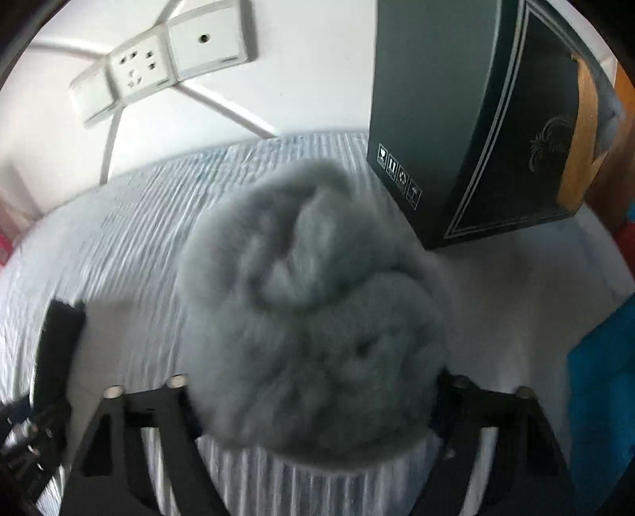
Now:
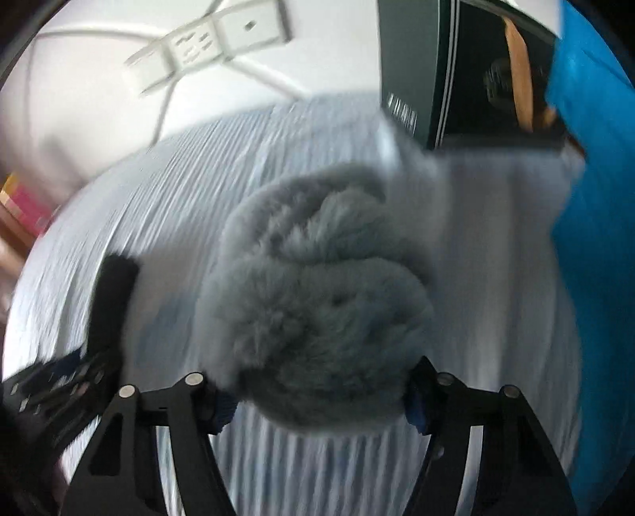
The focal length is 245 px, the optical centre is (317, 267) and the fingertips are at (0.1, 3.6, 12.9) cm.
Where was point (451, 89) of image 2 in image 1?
[492, 149]
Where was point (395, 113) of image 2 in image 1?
[391, 175]
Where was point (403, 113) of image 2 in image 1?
[400, 178]
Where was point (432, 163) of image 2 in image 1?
[433, 259]
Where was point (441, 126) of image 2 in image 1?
[463, 205]
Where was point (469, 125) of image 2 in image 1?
[494, 208]
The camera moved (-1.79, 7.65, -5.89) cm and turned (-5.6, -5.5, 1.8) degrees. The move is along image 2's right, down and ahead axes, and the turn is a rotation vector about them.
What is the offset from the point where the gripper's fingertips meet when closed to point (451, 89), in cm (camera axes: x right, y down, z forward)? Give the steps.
Match in image 1: (492, 149)
Lens distortion: too large to triangulate
Depth ~ 13.4 cm
Right of the camera ~ 10.7 cm
Down from the camera ~ -14.2 cm
Offset = (right, down, depth) - fingertips = (10.7, -14.2, 13.4) - (0.1, 3.6, 12.9) = (10.6, -17.8, 0.5) cm
Would closing now pinch that exact spot? no
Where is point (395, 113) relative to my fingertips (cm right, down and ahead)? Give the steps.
Match in image 1: (391, 175)
Lens distortion: too large to triangulate
Depth ~ 20.2 cm
Right of the camera ~ 7.9 cm
Down from the camera ~ -15.6 cm
Offset = (right, down, depth) - fingertips = (7.9, -15.6, 20.2) - (0.1, 3.6, 12.9) = (7.8, -19.2, 7.3) cm
Would closing now pinch that exact spot? no
